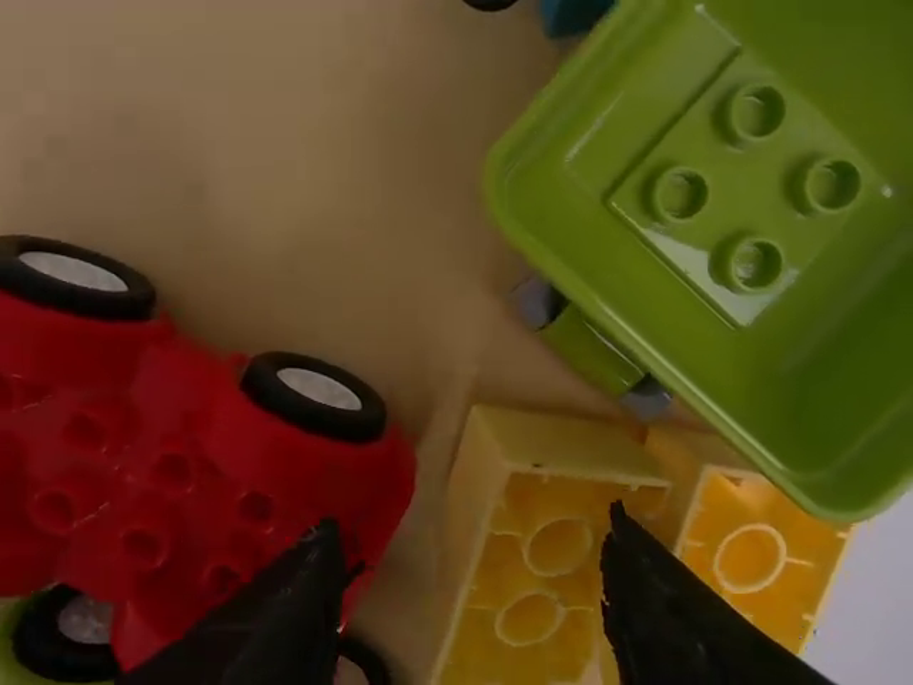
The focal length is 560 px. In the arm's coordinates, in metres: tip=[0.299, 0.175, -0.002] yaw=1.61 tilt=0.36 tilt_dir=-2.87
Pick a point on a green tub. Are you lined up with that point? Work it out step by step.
Green tub: pixel (571, 171)
Going straight down, the gripper lands at: (471, 550)
Error right in the image ≈ 0.016 m
Error up in the image ≈ 0.062 m
Image right, in the arm's axes = (cos(yaw), sin(yaw)) = (cos(1.61), sin(1.61)) = (-0.039, 0.999)
Image up, in the arm's axes = (-sin(yaw), cos(yaw)) = (-0.999, -0.039)
Move = error right × image right + error up × image up = 0.016 × (-0.039, 0.999) + 0.062 × (-0.999, -0.039) = (-0.063, 0.014) m
Target = tip + move = (0.299, 0.175) + (-0.063, 0.014) = (0.236, 0.189) m
Distance to move = √((-0.063)² + 0.014²) = 0.065 m
Lined up (within 0.02 m)? 0.065 ≥ 0.02, so no
